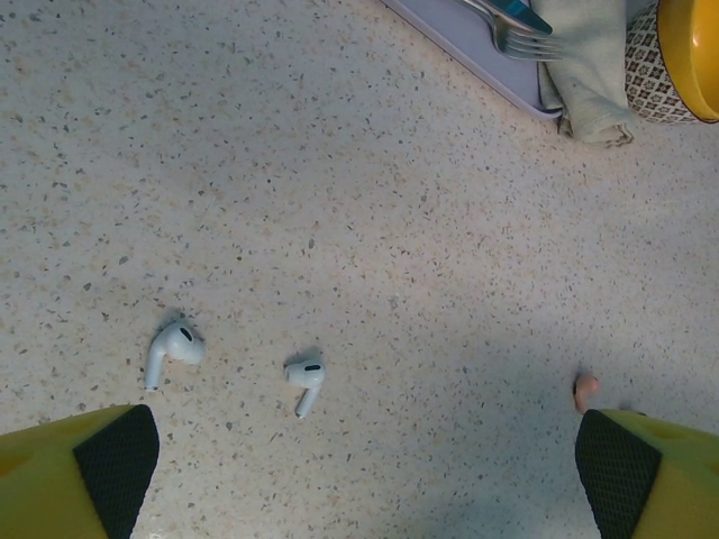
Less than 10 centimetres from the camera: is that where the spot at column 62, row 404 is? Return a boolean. False
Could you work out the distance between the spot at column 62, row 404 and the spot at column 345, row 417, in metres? I'd say 0.140 metres.
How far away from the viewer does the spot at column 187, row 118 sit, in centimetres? Approximately 22.1 centimetres.
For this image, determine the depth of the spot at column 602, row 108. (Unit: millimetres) About 317 millimetres from the camera.
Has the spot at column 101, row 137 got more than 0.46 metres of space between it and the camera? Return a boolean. False
